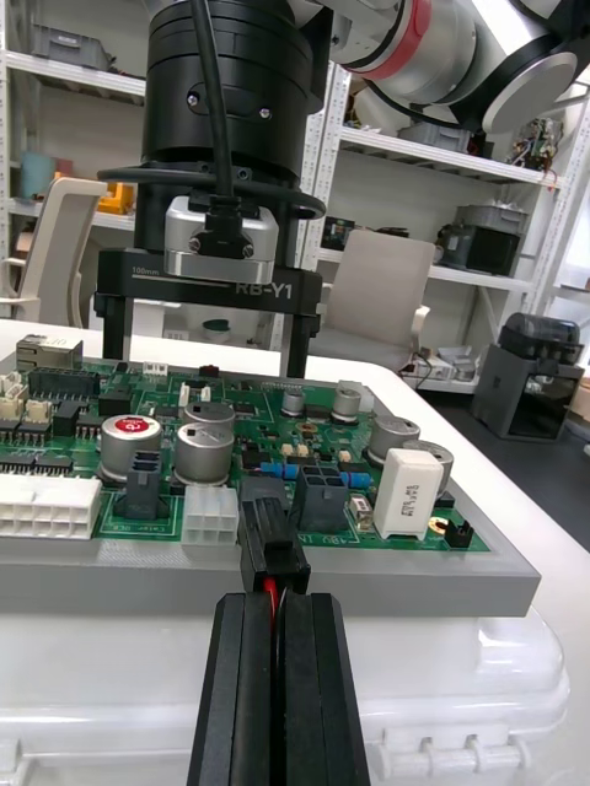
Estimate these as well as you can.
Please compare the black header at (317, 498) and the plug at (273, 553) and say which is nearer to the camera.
The plug
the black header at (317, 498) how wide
1.6 cm
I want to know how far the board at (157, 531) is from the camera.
12.8 cm
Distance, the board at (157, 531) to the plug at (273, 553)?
3.6 cm
